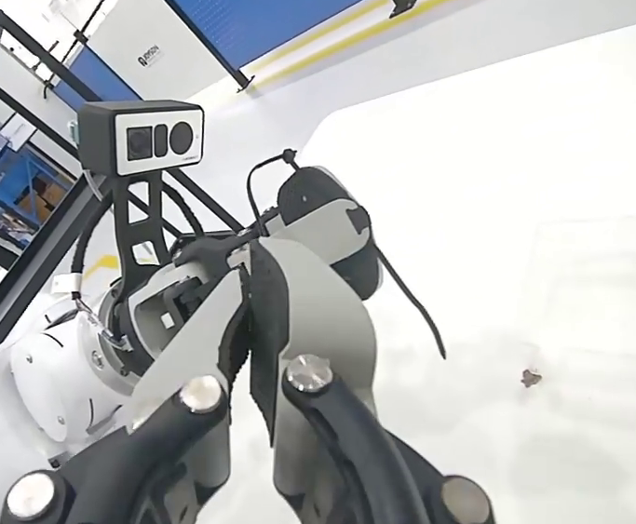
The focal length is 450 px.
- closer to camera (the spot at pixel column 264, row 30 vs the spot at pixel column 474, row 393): The spot at pixel column 474, row 393.
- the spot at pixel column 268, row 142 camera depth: 2703 mm.
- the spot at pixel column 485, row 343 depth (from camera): 346 mm.
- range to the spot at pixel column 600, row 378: 289 mm.
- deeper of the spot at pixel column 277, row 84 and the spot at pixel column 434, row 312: The spot at pixel column 277, row 84.
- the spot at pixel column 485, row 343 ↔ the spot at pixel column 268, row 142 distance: 2514 mm.
